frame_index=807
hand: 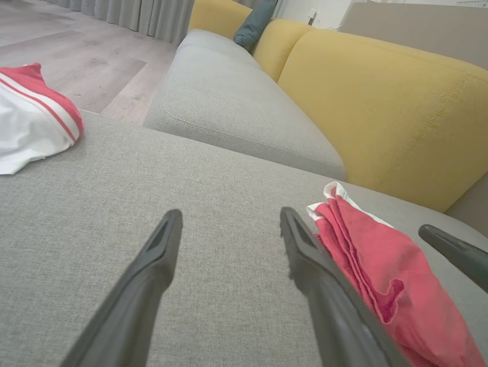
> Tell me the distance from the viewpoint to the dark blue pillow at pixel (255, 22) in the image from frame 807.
2185 mm.
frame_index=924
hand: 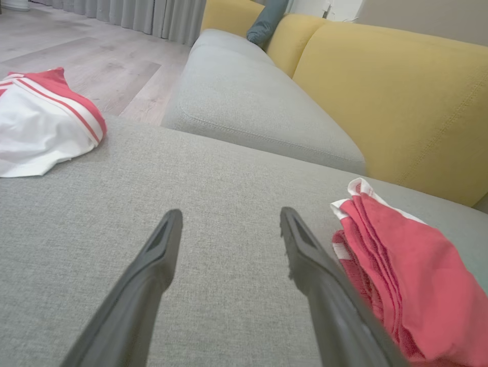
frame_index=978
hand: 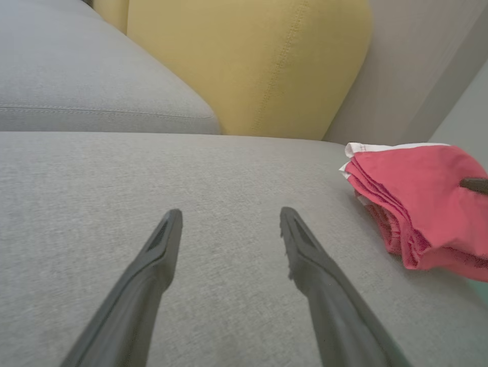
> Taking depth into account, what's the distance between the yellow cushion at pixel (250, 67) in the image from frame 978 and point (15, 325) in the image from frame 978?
588 mm.
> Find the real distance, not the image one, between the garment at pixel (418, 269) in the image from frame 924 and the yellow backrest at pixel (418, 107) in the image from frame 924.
596 mm.
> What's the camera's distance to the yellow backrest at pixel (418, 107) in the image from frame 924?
654 mm.
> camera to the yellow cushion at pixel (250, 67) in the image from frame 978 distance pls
574 mm.
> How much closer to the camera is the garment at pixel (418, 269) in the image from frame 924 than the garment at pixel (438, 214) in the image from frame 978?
34 mm.
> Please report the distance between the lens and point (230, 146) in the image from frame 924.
418 mm.
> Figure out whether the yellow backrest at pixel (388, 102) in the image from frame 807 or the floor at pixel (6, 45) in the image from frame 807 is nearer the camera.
The yellow backrest.
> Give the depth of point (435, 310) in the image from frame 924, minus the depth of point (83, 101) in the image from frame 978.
-222 mm.
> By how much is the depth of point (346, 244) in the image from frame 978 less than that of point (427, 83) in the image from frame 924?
407 mm.
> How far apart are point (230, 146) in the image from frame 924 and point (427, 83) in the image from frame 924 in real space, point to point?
569 mm.
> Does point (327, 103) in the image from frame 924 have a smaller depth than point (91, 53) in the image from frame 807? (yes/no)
Yes.
